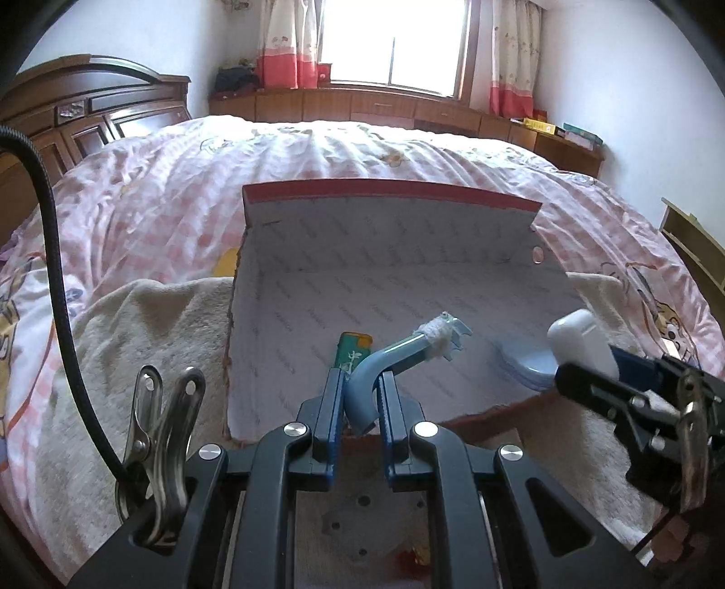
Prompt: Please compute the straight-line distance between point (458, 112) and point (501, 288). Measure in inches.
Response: 93.9 inches

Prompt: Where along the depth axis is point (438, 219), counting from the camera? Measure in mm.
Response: 233 millimeters

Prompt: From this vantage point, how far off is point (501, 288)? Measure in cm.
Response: 26.5 centimeters

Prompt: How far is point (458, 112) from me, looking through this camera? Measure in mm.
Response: 1871 millimeters

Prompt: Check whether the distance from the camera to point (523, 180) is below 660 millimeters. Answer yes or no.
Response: yes

